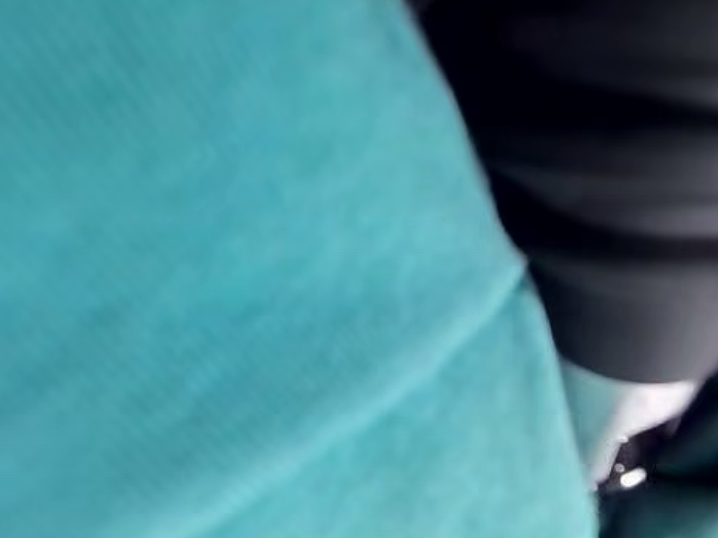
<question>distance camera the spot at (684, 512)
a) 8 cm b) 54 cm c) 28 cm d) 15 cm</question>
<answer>a</answer>
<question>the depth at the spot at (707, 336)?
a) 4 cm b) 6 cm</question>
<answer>b</answer>
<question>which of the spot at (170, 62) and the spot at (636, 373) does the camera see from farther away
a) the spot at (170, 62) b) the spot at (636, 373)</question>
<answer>b</answer>
